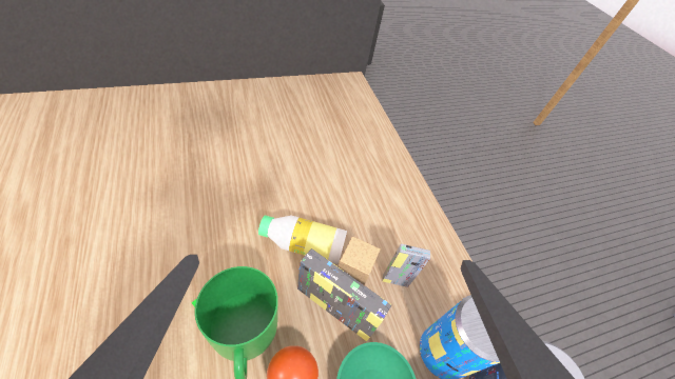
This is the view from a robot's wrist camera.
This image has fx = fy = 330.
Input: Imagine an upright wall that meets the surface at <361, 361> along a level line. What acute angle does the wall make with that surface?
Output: 44 degrees
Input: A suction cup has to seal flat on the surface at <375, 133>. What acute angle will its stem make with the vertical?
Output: 0 degrees
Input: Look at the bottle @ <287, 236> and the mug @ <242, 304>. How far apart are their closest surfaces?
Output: 6.4 cm
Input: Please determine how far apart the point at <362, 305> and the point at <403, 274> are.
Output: 10.6 cm
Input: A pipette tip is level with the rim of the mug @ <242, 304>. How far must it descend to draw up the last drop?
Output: 7.8 cm
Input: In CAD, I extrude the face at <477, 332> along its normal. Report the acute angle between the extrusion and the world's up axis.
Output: 0 degrees
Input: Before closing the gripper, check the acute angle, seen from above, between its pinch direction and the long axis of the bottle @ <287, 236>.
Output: 13 degrees
